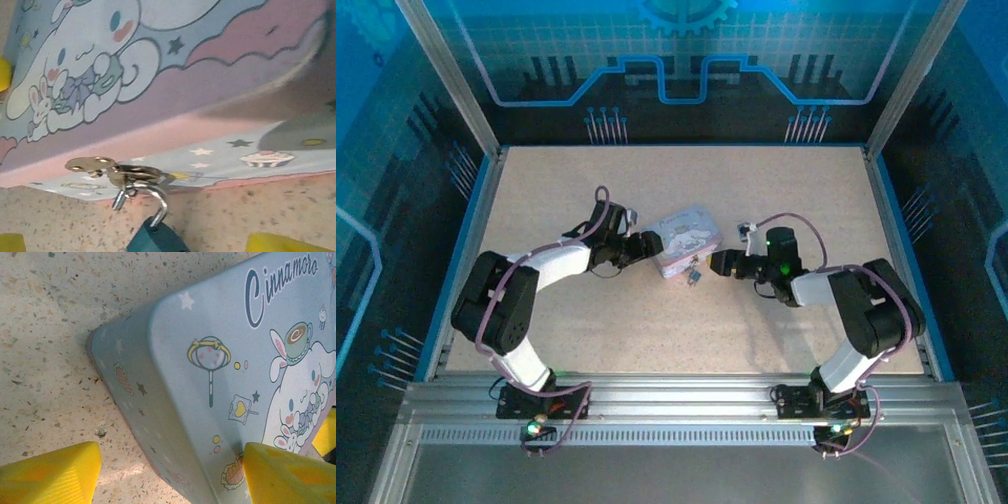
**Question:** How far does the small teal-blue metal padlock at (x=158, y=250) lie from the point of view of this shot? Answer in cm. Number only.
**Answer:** 15

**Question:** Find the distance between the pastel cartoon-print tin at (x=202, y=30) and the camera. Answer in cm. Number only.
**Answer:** 9

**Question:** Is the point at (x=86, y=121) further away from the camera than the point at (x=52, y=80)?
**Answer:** no

